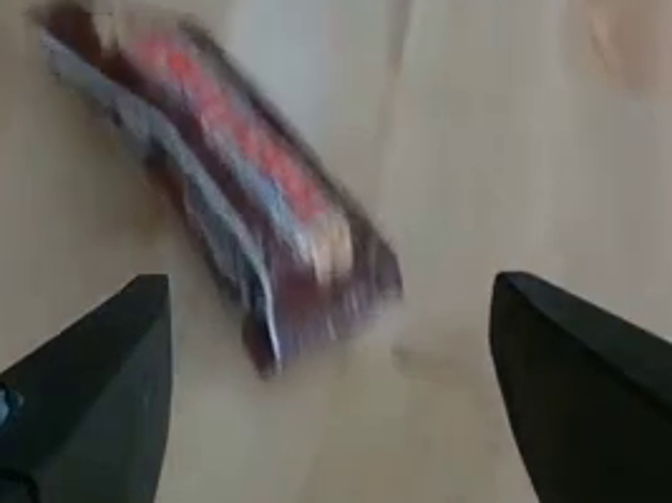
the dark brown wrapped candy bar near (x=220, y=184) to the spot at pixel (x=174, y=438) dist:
5.2 cm
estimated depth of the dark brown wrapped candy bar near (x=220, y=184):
16.2 cm
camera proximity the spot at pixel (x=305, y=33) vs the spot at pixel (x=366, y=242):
the spot at pixel (x=366, y=242)
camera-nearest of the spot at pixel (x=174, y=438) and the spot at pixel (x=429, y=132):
the spot at pixel (x=174, y=438)
